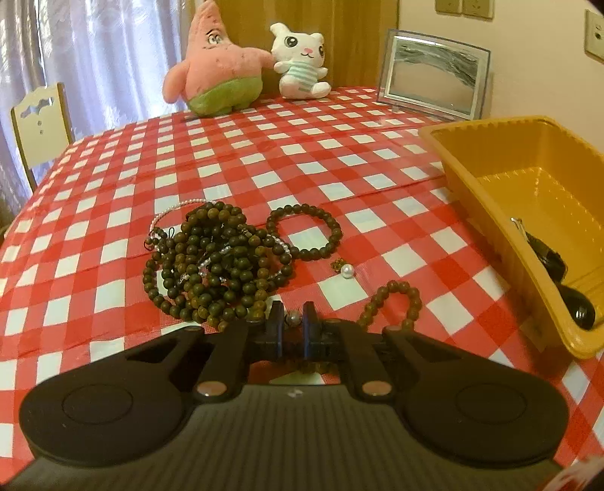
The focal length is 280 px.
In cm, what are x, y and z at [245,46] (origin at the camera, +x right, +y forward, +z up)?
(-10.6, 50.0, 41.4)

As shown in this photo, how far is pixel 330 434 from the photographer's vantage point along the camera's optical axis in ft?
0.148

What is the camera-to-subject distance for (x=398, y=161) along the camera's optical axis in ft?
1.063

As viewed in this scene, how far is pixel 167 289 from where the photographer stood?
175 millimetres

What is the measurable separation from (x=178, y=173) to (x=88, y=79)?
4.214 ft

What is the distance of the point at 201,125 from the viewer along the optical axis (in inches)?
17.96

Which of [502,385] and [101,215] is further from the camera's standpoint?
[101,215]

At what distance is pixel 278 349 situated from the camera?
0.306 feet

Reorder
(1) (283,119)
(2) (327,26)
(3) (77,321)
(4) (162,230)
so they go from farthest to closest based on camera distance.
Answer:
(2) (327,26)
(1) (283,119)
(4) (162,230)
(3) (77,321)

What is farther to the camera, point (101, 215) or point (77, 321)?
point (101, 215)

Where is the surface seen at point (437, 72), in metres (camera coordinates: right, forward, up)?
(0.278, 0.423, 0.321)

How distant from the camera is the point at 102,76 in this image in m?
0.964

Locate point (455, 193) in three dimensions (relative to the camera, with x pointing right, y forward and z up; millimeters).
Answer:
(169, 257, 47)

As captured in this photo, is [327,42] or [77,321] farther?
[327,42]

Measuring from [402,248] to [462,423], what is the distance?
178 mm

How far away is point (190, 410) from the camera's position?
51mm

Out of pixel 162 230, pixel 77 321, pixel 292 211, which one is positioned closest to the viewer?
pixel 77 321

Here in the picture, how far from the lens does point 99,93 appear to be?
1010 millimetres

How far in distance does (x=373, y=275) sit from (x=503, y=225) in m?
0.098

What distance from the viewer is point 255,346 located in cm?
9.2

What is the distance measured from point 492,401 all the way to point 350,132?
1.329 ft

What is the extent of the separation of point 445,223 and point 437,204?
0.104 feet

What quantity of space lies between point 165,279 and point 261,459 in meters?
0.160
